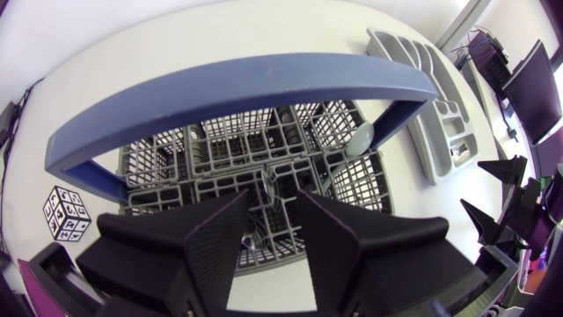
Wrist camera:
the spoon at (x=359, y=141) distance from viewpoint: 0.139 metres.
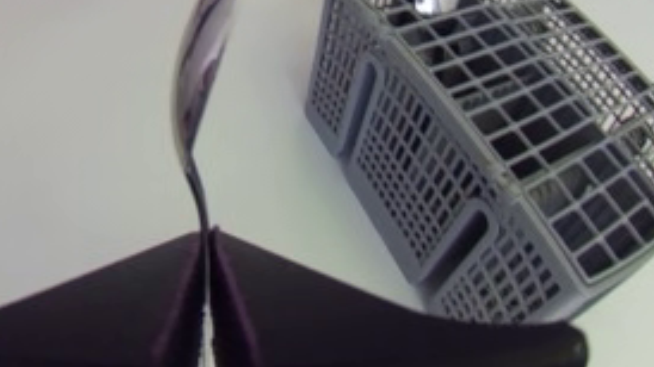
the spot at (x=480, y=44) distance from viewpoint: 0.263 metres.
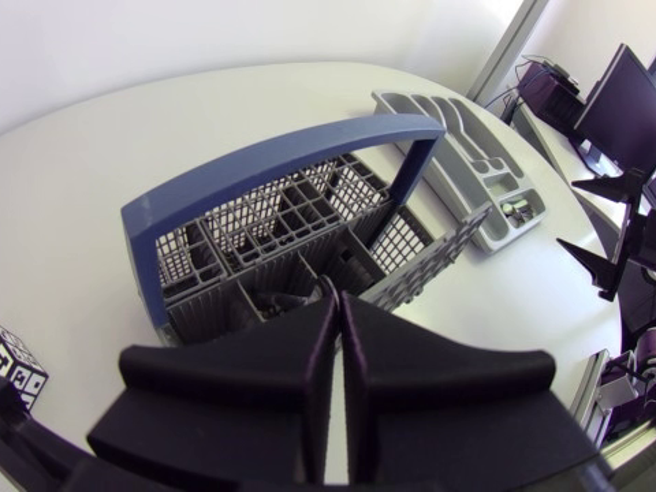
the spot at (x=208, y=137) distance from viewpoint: 0.418 metres.
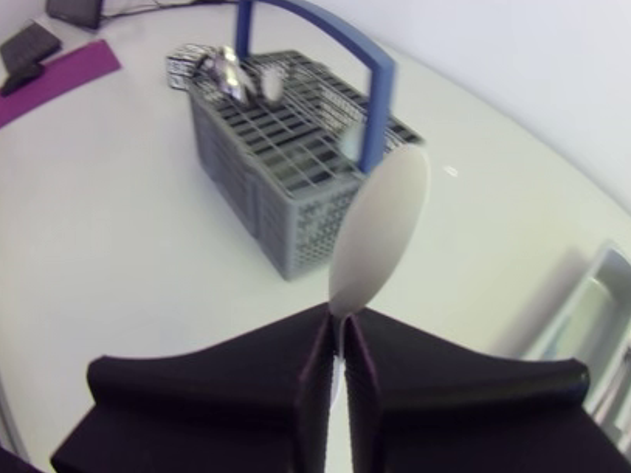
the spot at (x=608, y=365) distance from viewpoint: 0.243 metres.
